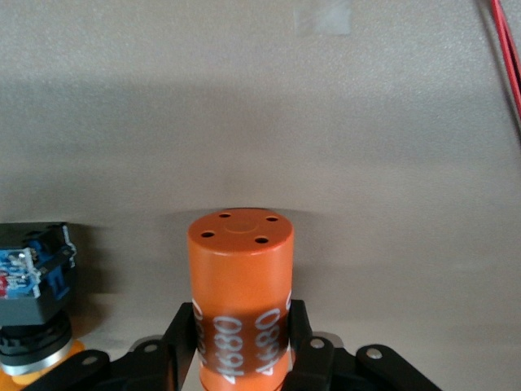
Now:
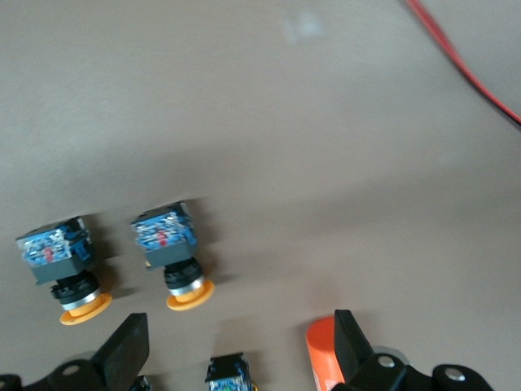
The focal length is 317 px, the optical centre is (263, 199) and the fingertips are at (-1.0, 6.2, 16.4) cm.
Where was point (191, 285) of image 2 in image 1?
[43, 361]
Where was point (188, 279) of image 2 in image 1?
[38, 353]
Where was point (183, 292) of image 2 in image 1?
[24, 370]
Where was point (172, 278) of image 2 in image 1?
[7, 347]
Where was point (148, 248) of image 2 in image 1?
out of view
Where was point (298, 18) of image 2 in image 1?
[324, 5]
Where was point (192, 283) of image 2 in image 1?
[45, 359]
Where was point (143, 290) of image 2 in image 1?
out of view
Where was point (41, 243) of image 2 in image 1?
out of view
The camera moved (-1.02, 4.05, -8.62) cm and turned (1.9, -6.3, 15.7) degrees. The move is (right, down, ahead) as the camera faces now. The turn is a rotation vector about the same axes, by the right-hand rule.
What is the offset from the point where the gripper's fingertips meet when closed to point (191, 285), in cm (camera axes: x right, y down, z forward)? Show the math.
In image 1: (43, 361)
Lens distortion: small
Without the rotation = (43, 361) rotated by (-1.9, 6.3, -15.7) degrees = (137, 412)
Disparity in y = 412 - 285 = 127 px
Pixels from centre = 412 - 199 = 213 px
Depth = (focal length * move down - pixels from centre * move ahead) / disparity = (317 * 4.05 - 213 * (-8.62)) / 127 = (1283.85 - (-1836.06)) / 127 = 3119.91 / 127 = 24.6 cm
Right of the camera = (x - centre x) * depth / focal length = (191 - 263) * 24.6 / 317 = -5.6 cm
Down from the camera = (y - centre y) * depth / focal length = (285 - 199) * 24.6 / 317 = 6.7 cm
From the fingertips = (right, down, depth) - fingertips = (-5.6, 6.7, 24.6) - (-1.0, 6.2, 16.4) = (-4.6, 0.5, 8.2) cm
If I closed now, would that point be between the fingertips? no
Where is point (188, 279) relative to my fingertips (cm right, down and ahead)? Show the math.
In image 1: (38, 353)
Lens distortion: small
Without the rotation = (38, 353) rotated by (-1.9, 6.3, -15.7) degrees = (131, 405)
Disparity in y = 405 - 279 = 126 px
Pixels from centre = 405 - 199 = 206 px
Depth = (focal length * move down - pixels from centre * move ahead) / disparity = (317 * 4.05 - 206 * (-8.62)) / 126 = (1283.85 - (-1775.72)) / 126 = 3059.57 / 126 = 24.3 cm
Right of the camera = (x - centre x) * depth / focal length = (188 - 263) * 24.3 / 317 = -5.7 cm
Down from the camera = (y - centre y) * depth / focal length = (279 - 199) * 24.3 / 317 = 6.1 cm
From the fingertips = (right, down, depth) - fingertips = (-5.7, 6.1, 24.3) - (-1.0, 6.2, 16.4) = (-4.7, -0.1, 7.9) cm
If I closed now, would that point be between the fingertips? no
